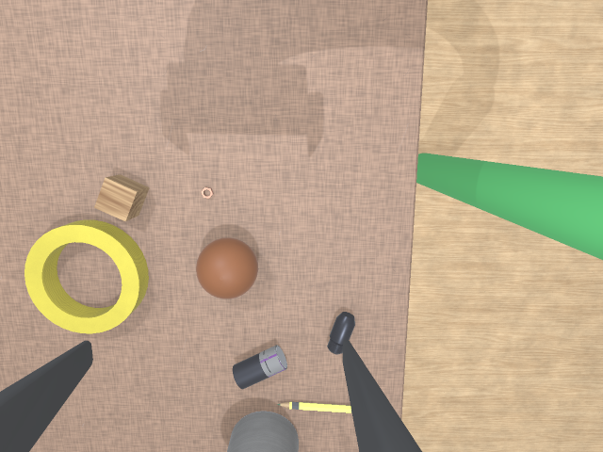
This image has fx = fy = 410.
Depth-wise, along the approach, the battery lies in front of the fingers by 222 mm.
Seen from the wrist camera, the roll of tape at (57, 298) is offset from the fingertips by 202 mm left.
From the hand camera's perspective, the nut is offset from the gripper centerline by 28 mm up.
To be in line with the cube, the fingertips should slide 123 mm left.
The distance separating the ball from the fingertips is 197 mm.
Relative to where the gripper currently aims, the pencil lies 54 mm right and 199 mm down.
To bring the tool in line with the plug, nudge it right.
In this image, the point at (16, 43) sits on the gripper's left.
